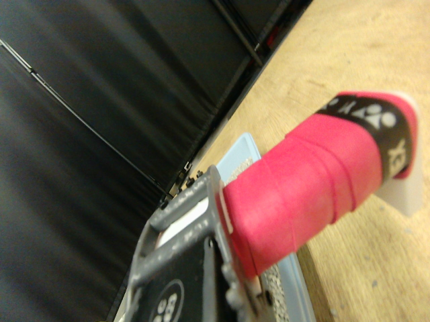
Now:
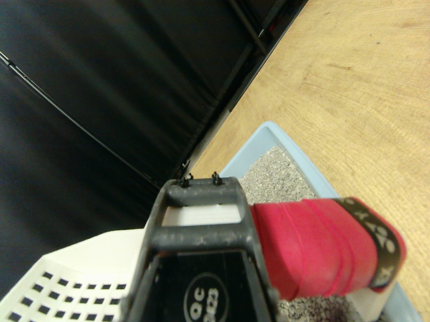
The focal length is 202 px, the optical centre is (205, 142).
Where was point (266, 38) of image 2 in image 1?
[263, 51]
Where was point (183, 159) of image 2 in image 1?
[184, 163]
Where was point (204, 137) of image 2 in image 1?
[204, 144]
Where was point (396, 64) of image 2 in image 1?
[359, 83]
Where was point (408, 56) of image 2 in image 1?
[369, 76]
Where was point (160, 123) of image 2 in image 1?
[161, 129]
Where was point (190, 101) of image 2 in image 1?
[190, 109]
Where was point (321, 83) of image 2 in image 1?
[300, 98]
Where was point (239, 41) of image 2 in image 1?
[238, 53]
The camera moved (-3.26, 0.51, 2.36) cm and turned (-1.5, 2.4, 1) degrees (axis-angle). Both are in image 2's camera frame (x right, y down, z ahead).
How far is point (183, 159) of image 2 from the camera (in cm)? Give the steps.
Same point in image 1: (184, 163)
Lens distortion: small
With the camera's turn undone = (184, 163) rotated by (1.5, -2.4, -1) degrees = (176, 158)
Disparity in x = 176 - 183 = -7 px, too small to triangulate
Estimated depth ~ 70.5 cm
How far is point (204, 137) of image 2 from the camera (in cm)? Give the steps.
Same point in image 1: (204, 144)
Lens distortion: small
With the camera's turn undone = (204, 144) rotated by (1.5, -2.4, -1) degrees = (196, 139)
Disparity in x = 196 - 204 = -8 px, too small to triangulate
Estimated depth ~ 68.9 cm
